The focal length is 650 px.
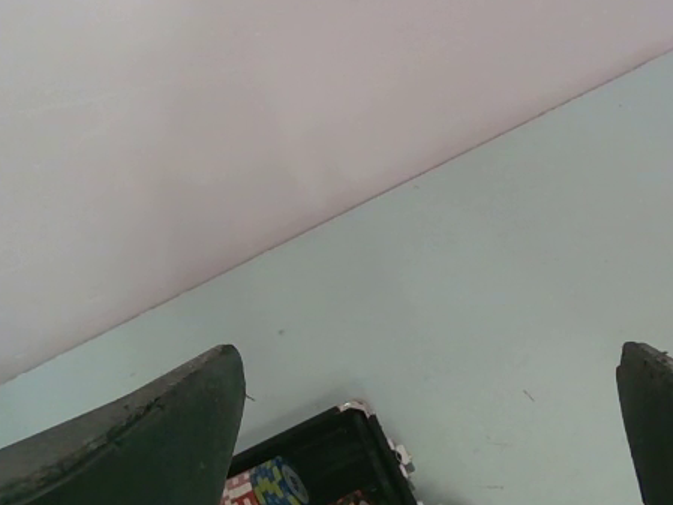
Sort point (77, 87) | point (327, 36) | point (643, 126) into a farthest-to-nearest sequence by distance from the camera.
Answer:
point (643, 126), point (327, 36), point (77, 87)

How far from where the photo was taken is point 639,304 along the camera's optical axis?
43.4 cm

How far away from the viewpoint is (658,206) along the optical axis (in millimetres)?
486

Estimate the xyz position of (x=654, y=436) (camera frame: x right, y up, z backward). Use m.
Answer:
(0.061, -0.035, -0.115)

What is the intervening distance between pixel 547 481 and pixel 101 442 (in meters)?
0.343

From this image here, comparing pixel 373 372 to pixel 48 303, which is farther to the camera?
pixel 48 303

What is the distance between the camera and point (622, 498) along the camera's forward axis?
0.354 metres

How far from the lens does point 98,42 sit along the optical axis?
426 millimetres

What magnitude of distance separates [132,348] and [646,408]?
47.6 centimetres

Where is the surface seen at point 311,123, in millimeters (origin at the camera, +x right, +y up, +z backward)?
(-18, 100, -516)

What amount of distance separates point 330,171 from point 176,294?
0.548 feet

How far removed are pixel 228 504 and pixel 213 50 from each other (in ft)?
0.956

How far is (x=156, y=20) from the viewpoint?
0.430 meters

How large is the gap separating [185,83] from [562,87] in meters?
0.340

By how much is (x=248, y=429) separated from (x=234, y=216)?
6.90 inches

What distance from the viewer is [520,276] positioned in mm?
479

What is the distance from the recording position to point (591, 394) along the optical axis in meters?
0.402

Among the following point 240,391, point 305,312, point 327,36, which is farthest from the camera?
point 305,312

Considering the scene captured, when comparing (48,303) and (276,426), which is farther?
(48,303)

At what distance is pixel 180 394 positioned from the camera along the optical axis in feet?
0.386

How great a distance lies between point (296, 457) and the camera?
407mm

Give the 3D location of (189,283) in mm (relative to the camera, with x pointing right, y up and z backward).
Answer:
(-121, -27, -569)

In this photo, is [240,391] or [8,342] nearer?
[240,391]
